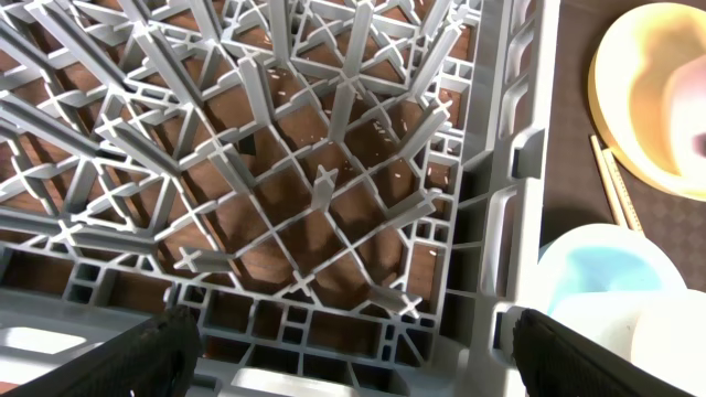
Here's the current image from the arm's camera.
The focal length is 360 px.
- How far does the surface at 558,339 lie from the point of view of this shot? A rough figure will do.
- 3 in
- Can you tell how far the surface at 86,100 is from the camera? A rough figure will do.
- 10 in
- Find the real distance, not the image one, between the surface at 206,24 and the surface at 565,116. A rough figure will do.
- 12 in
